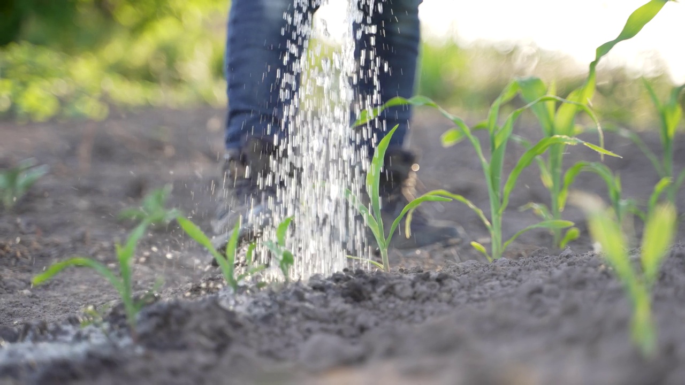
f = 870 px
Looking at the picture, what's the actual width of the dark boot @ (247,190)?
0.10 m or so.
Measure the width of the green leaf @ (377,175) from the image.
I'd estimate 0.02 m.
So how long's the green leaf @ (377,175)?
It's 0.17 m long.
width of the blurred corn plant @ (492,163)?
Roughly 0.31 m.
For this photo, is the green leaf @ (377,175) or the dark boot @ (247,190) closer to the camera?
It's the green leaf.
